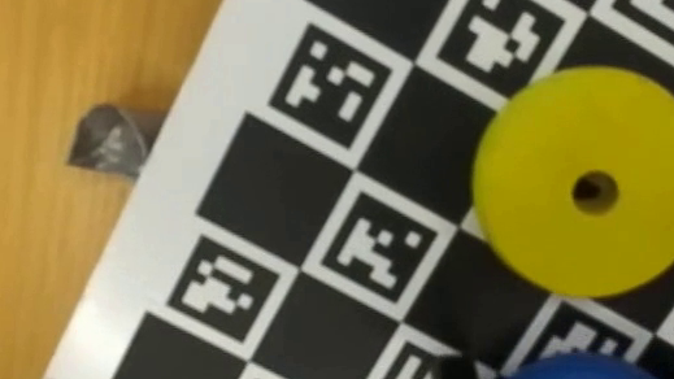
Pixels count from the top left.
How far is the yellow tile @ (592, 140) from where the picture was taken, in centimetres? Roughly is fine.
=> 15cm
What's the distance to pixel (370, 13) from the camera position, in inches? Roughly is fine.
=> 6in
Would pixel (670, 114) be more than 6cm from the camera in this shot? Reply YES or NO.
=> YES
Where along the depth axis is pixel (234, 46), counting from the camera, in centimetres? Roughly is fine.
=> 16cm
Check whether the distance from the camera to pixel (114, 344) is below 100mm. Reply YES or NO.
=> NO
